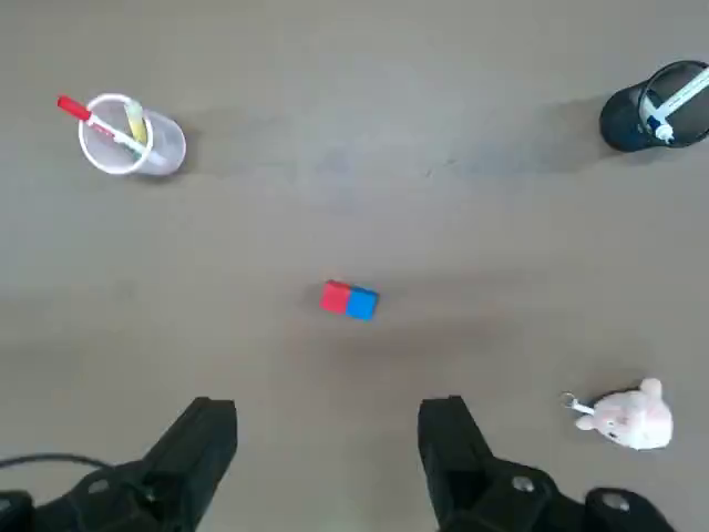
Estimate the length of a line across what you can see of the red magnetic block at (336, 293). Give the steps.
Actual size ≈ 4.1 cm
Endpoints: (331, 312), (339, 283)
Size in the image = √((339 - 331)² + (312 - 283)²) = 30 px
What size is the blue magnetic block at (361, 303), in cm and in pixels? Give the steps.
Actual size ≈ 3.7 cm
Endpoints: (348, 300), (375, 307)
Size in the image = √((375 - 348)² + (307 - 300)²) = 28 px
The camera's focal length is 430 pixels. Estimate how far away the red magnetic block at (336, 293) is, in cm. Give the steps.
Depth = focal length × actual size / size in the image = 430 × 4.1 / 30 = 58.8 cm
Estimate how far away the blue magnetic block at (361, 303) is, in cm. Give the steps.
Depth = focal length × actual size / size in the image = 430 × 3.7 / 28 = 56.8 cm
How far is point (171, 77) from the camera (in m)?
0.581
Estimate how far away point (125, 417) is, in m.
0.661
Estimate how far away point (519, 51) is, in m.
0.556
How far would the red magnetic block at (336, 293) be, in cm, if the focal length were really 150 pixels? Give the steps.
Depth = focal length × actual size / size in the image = 150 × 4.1 / 30 = 20.5 cm
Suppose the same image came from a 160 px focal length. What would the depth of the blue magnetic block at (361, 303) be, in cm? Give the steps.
Depth = focal length × actual size / size in the image = 160 × 3.7 / 28 = 21.1 cm
